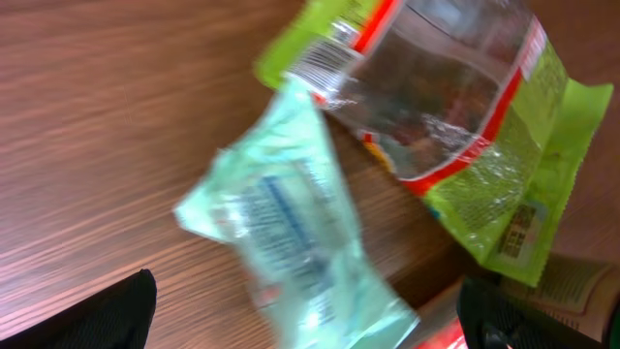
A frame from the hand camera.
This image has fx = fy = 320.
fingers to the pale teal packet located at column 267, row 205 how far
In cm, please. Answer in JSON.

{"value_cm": 4.2}

